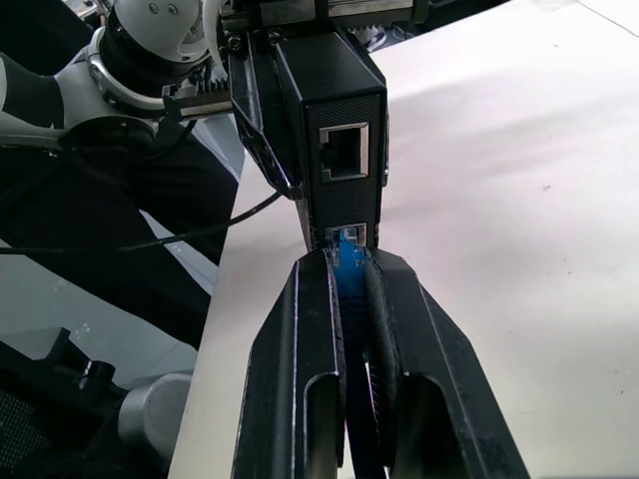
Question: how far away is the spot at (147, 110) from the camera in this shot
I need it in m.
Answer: 0.261 metres

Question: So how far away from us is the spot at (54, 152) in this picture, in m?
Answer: 0.263 metres

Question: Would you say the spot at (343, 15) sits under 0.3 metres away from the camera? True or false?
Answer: true

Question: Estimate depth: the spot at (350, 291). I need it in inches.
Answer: 3.2 inches

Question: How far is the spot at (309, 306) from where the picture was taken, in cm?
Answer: 6.8 centimetres

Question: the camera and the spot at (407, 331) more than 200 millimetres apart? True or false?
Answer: false

